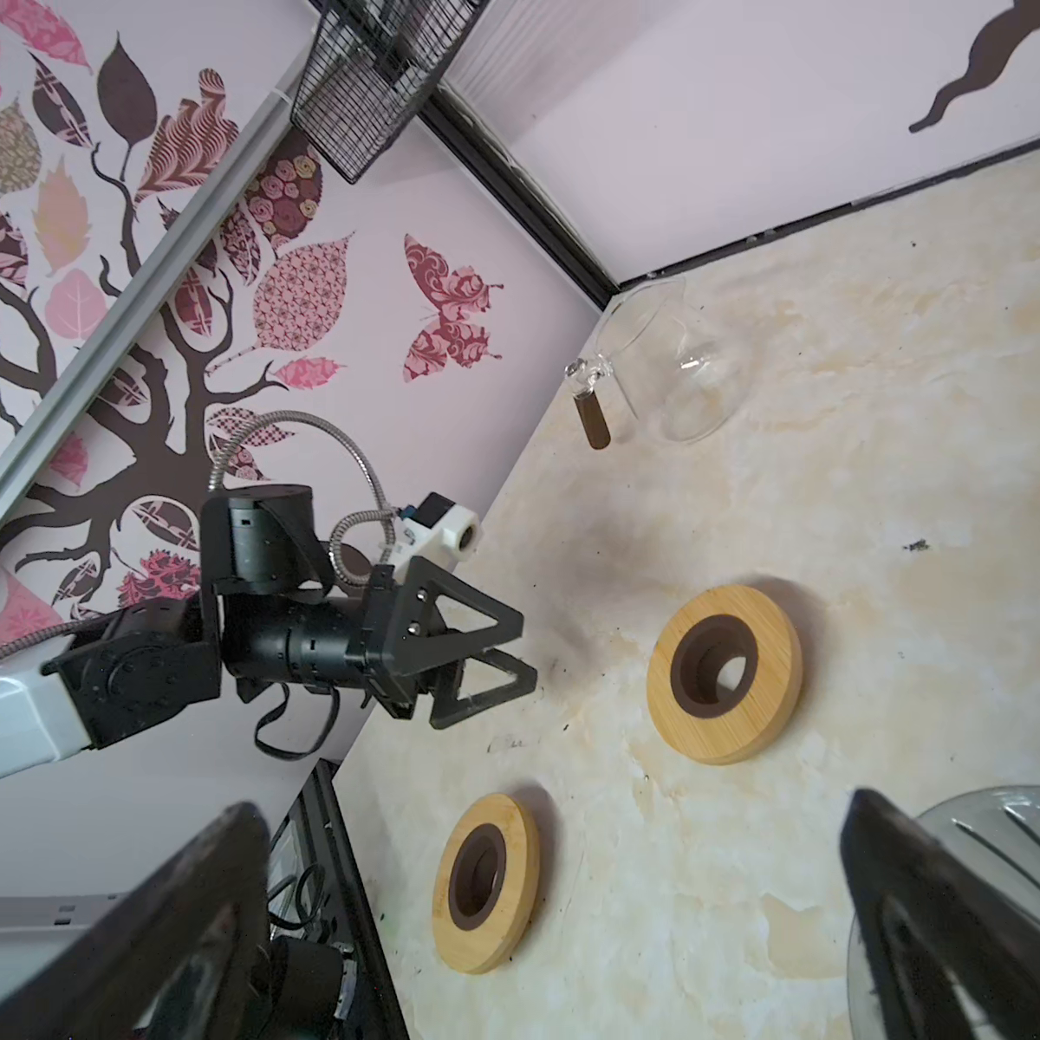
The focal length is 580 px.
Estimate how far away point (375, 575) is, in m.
0.383
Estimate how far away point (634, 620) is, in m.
0.457
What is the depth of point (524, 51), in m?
0.636
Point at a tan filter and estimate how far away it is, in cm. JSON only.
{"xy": [718, 724], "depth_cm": 32.3}
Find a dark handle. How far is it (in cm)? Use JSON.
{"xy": [590, 413], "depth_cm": 54.8}
